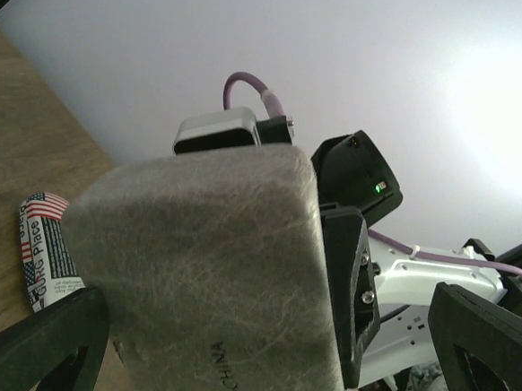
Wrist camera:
<question>Tell me the sideways offset of the grey case seen at (x=200, y=245) relative to the end effector. [m] Reply in plain English.</question>
<answer>The left/right displacement of the grey case seen at (x=200, y=245) relative to the tool tip is 0.016 m left.</answer>
<question>by how far is the grey case seen at (x=200, y=245) above or below the gripper axis in the wrist cam image
[m] Reply in plain English.</question>
<answer>Looking through the wrist camera, the vertical separation between the gripper's forward line and the grey case seen at (x=200, y=245) is 0.023 m up.</answer>
